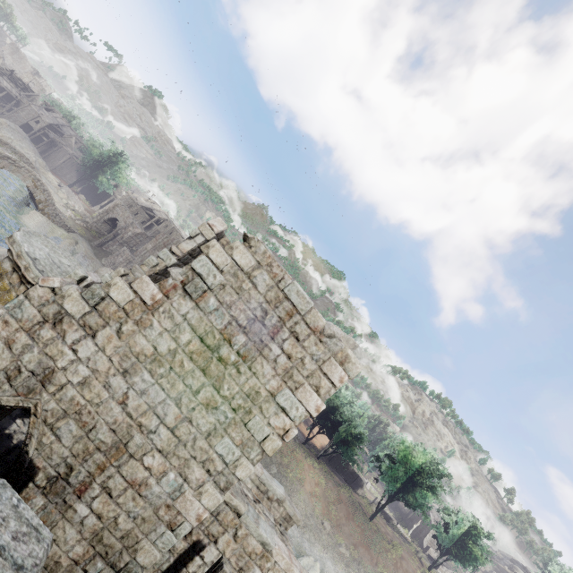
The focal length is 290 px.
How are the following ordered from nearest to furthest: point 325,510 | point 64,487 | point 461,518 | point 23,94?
point 64,487, point 325,510, point 461,518, point 23,94

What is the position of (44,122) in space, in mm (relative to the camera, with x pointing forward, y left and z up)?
(64000, 54100, 36700)

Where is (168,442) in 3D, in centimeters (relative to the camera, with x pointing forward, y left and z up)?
(611, 251, -333)

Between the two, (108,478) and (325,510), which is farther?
(325,510)

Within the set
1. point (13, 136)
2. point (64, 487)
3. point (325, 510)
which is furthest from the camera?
point (13, 136)

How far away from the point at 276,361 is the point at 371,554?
41210 millimetres

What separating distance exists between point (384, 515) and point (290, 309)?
198 ft

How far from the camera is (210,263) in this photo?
6383mm

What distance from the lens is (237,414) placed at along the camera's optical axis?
6.39 metres

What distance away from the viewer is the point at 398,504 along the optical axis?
66.5m

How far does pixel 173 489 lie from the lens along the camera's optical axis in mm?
6090

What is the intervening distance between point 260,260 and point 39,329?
4713mm

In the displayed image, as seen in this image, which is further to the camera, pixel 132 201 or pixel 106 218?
pixel 132 201

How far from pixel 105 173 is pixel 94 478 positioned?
68.8 metres

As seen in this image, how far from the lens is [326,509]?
34812mm

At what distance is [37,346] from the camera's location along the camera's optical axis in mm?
5766

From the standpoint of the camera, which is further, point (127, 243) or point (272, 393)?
point (127, 243)

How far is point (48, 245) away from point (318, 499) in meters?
40.2

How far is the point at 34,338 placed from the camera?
5766 millimetres

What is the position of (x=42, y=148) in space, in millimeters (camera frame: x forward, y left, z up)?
(62625, 53329, 30236)

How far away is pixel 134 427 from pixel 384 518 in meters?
55.8

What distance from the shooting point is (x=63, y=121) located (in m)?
68.6

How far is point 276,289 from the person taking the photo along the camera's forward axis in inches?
262
